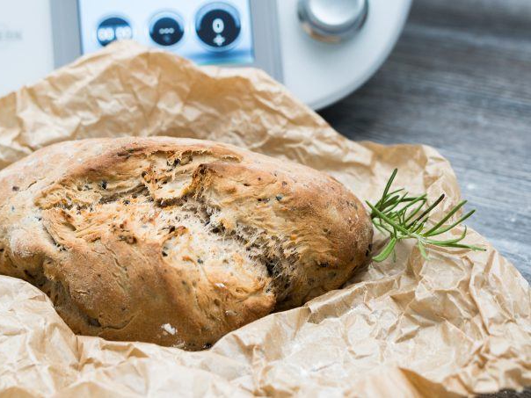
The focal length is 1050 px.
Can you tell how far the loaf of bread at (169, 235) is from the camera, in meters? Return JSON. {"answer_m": 0.460}
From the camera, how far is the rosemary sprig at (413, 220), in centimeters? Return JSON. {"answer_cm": 50.3}
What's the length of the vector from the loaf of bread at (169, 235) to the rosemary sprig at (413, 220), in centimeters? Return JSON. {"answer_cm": 12.2}
